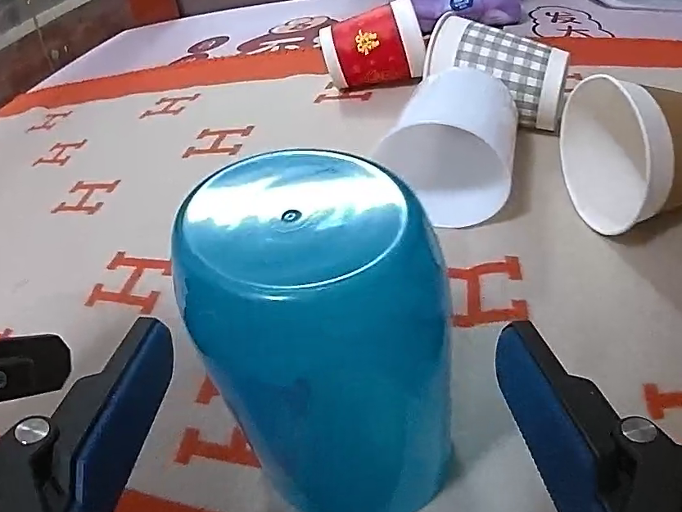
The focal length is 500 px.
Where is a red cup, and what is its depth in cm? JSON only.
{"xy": [377, 46], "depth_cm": 37.9}
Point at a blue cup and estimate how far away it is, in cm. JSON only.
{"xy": [309, 272], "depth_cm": 9.0}
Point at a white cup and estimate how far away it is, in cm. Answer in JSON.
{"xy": [450, 142], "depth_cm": 22.6}
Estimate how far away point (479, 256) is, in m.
0.230
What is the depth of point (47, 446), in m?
0.067
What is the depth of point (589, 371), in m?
0.167
